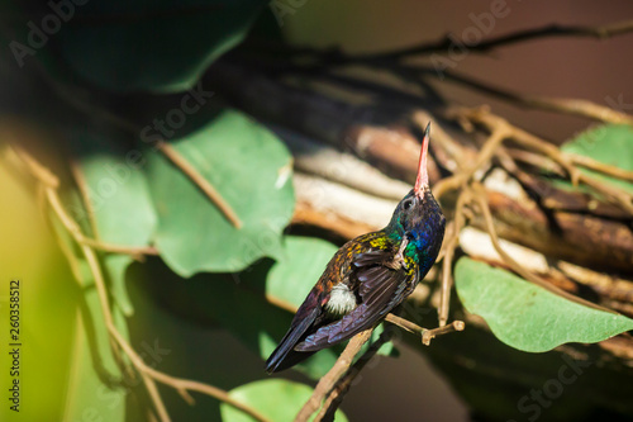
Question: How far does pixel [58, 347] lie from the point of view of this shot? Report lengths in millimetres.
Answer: Relative to the camera, pixel [58, 347] sits at a depth of 332 millimetres.

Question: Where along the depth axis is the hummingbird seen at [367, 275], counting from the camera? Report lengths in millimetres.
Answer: The distance from the camera to the hummingbird seen at [367, 275] is 258 millimetres.

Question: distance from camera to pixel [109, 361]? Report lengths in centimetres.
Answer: Pixel [109, 361] has a depth from the camera of 33.3 centimetres.

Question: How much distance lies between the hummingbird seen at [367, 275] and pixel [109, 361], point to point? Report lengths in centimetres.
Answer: In the real scene, the hummingbird seen at [367, 275] and pixel [109, 361] are separated by 12.3 centimetres, point to point.

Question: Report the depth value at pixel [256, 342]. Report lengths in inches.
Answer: Along the camera's viewing axis, pixel [256, 342] is 12.9 inches out.

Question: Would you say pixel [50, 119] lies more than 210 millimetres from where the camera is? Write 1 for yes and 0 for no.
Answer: 1

